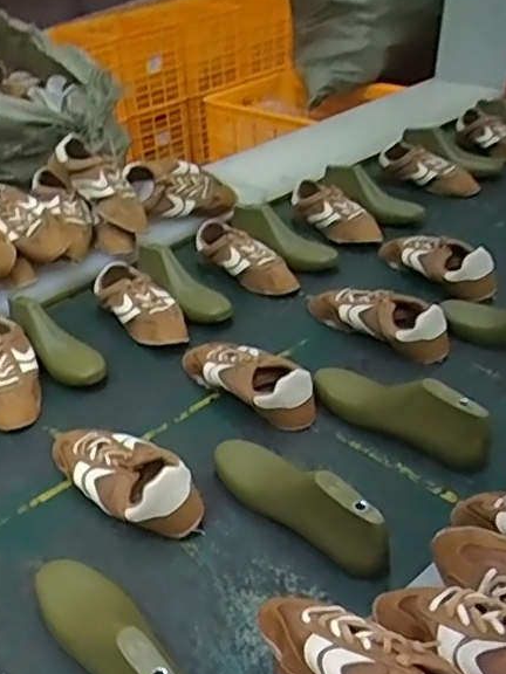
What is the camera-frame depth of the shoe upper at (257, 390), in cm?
98.7
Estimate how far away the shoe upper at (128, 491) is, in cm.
84.8
